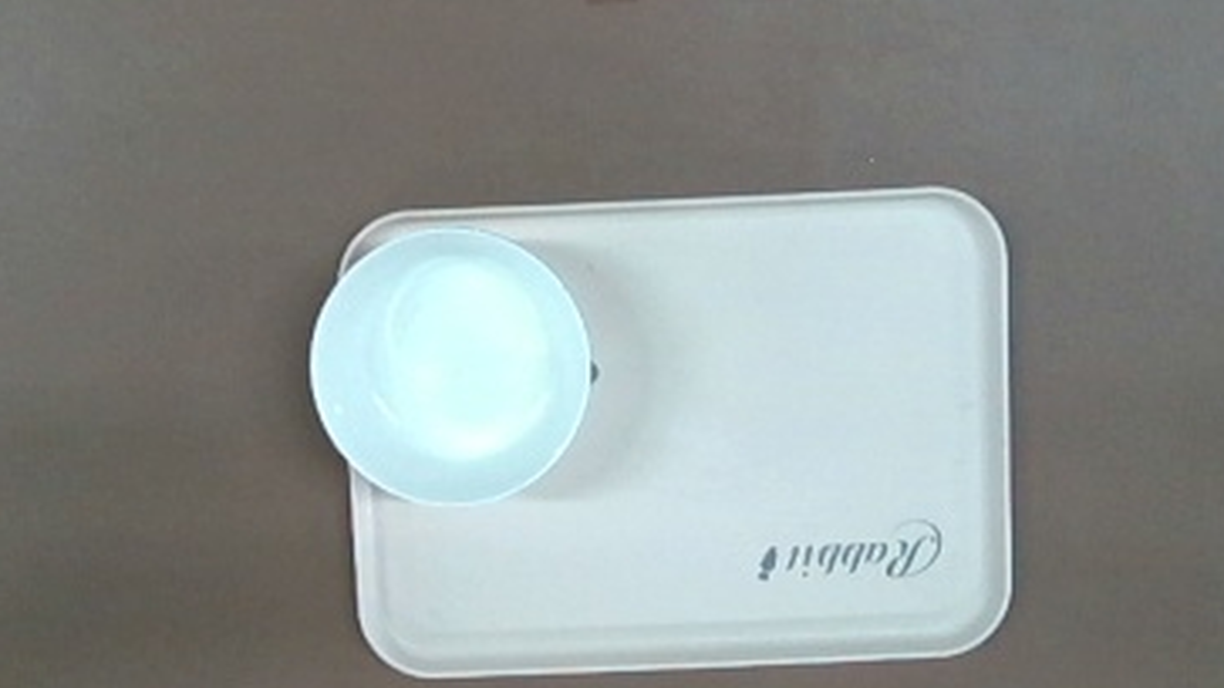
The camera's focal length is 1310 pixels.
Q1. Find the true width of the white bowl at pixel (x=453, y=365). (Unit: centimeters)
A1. 12.1 centimeters.

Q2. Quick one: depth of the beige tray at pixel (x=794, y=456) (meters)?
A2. 0.609 meters.

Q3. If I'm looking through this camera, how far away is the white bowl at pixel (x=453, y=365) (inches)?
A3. 23.3 inches.

